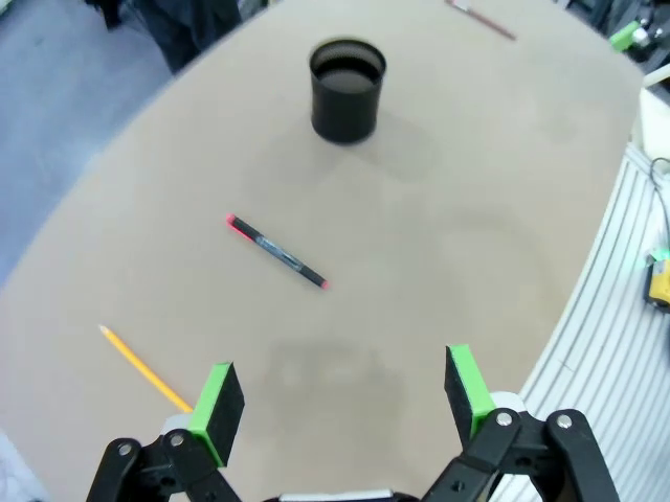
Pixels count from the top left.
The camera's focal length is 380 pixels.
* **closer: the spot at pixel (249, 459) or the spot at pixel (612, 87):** The spot at pixel (249, 459)
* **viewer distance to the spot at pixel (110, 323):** 0.388 m
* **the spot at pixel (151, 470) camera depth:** 0.089 m
